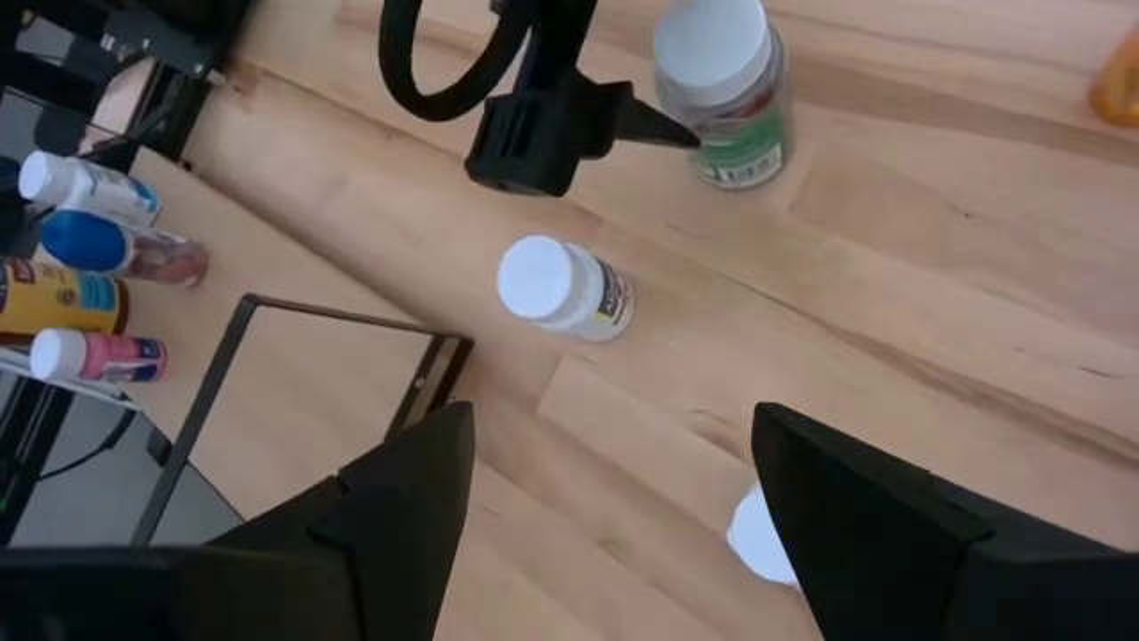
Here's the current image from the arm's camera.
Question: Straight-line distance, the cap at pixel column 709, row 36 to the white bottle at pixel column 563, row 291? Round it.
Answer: They're about 13 centimeters apart.

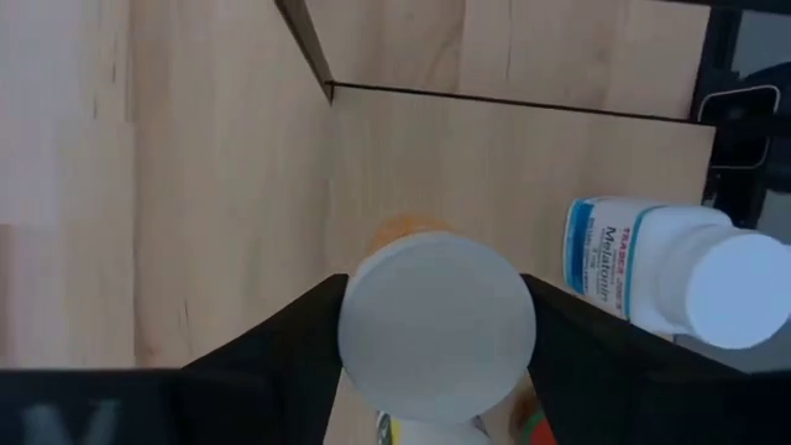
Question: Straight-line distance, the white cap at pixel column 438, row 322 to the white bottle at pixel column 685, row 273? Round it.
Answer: They're about 10 centimeters apart.

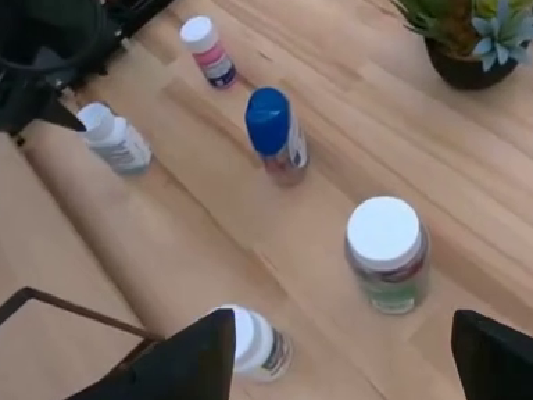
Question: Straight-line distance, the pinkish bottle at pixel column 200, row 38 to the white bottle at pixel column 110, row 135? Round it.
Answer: They're about 15 centimeters apart.

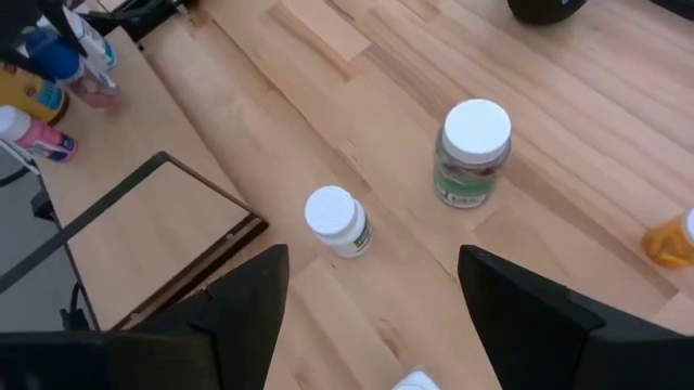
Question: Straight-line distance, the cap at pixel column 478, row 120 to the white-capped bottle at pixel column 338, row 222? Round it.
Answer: They're about 14 centimeters apart.

